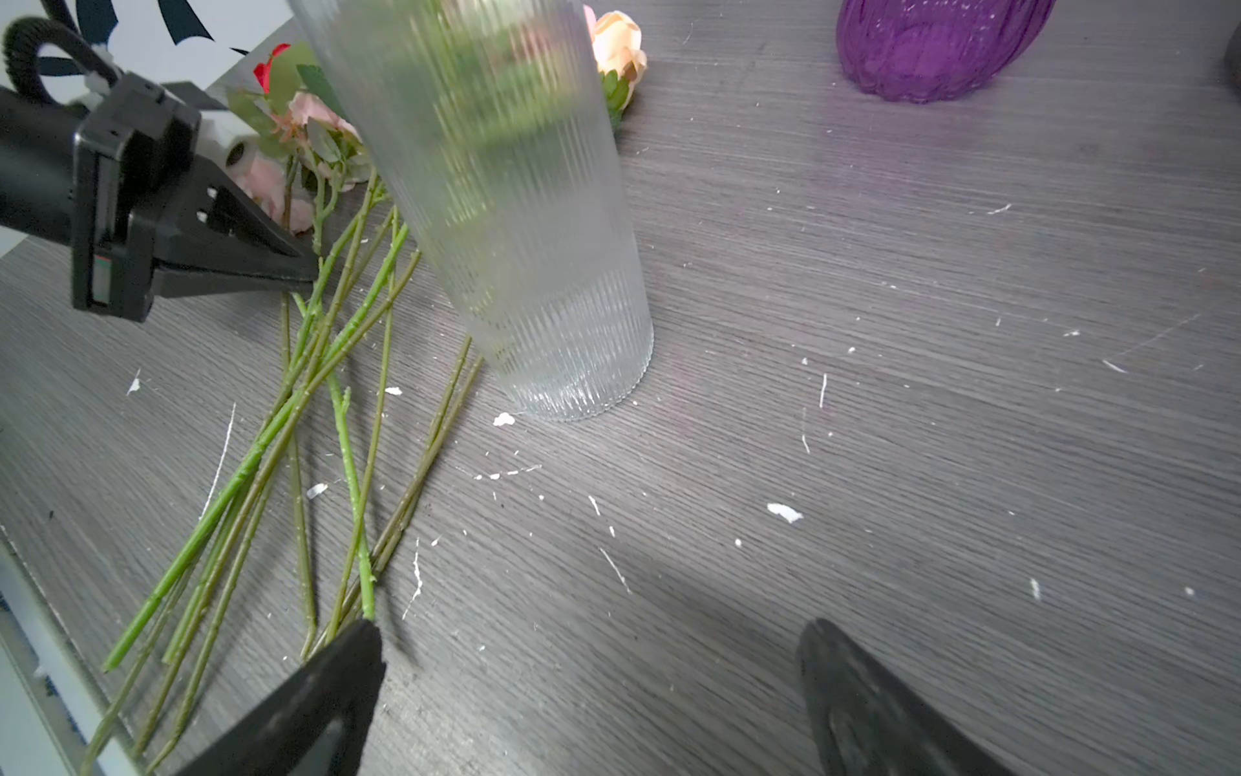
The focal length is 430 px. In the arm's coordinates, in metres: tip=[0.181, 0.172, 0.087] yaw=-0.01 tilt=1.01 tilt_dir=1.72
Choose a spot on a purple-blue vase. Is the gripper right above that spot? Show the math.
Purple-blue vase: pixel (920, 50)
Going straight down, the gripper lands at: (643, 650)
Offset right in the image ~ 0.179 m
Offset up in the image ~ 0.278 m
Image right, in the arm's axes = (cos(yaw), sin(yaw)) = (cos(-0.01), sin(-0.01)) = (1.000, -0.010)
Image up, in the arm's axes = (-sin(yaw), cos(yaw)) = (0.010, 1.000)
Move = offset right * image right + offset up * image up = 0.179 * (1.000, -0.010) + 0.278 * (0.010, 1.000) = (0.182, 0.276) m
Target = tip + move = (0.181, 0.172) + (0.182, 0.276) = (0.363, 0.448) m
Distance to move = sqrt(0.182**2 + 0.276**2) = 0.331 m
Lined up (within 0.02 m)? 0.331 >= 0.02, so no
